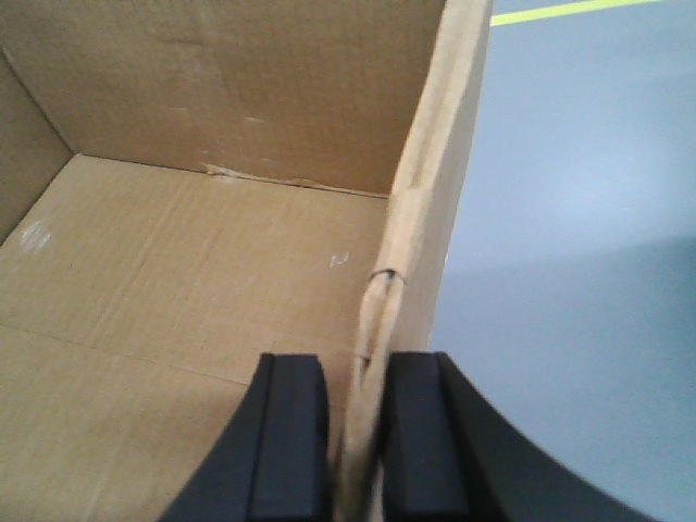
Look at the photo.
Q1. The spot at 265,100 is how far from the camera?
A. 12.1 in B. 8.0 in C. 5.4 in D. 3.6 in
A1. A

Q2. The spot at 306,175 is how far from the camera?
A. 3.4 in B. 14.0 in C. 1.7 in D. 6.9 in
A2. B

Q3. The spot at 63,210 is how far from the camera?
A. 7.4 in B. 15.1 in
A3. B

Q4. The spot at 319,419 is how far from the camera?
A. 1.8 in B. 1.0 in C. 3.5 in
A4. C

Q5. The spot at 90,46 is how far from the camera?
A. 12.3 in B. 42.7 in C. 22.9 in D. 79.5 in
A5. A

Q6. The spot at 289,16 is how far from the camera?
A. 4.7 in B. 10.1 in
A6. B

